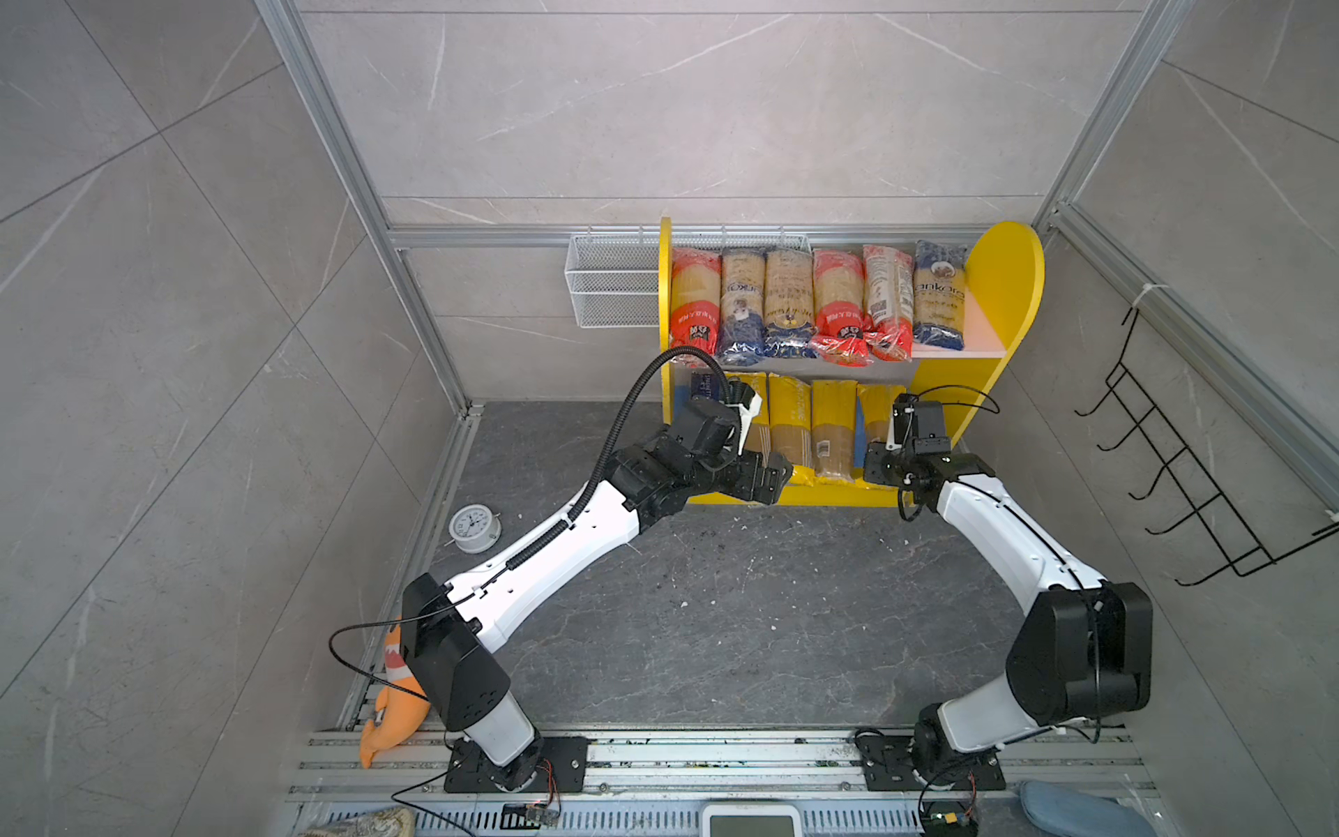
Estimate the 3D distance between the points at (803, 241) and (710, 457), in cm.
54.9
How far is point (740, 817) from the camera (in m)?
0.679
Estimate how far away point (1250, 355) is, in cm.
61.7
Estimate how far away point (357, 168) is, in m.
0.833
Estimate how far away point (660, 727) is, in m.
0.805
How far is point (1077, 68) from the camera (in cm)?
76.2
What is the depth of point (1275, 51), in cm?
58.1
